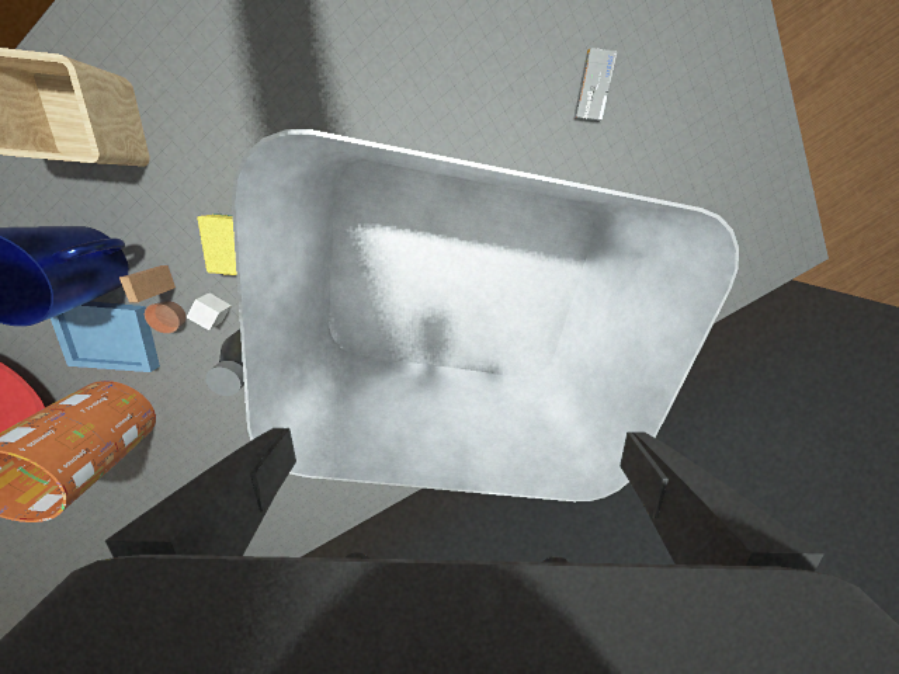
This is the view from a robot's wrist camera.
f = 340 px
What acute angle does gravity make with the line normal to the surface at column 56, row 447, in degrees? 90
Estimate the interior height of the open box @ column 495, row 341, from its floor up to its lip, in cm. 21.7
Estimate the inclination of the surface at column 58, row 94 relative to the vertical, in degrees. 90
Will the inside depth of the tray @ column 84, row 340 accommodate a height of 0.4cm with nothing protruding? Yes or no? Yes
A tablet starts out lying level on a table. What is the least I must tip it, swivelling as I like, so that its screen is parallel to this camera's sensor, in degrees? 24
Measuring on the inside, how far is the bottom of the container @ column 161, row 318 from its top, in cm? 1.4
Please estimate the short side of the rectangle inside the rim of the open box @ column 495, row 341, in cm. 24.6
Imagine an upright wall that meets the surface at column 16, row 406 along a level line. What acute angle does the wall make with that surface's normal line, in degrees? 0
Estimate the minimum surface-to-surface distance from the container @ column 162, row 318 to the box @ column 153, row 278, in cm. 1.5
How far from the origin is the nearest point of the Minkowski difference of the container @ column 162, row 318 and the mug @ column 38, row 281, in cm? 3.8
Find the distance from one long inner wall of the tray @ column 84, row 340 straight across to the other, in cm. 7.0
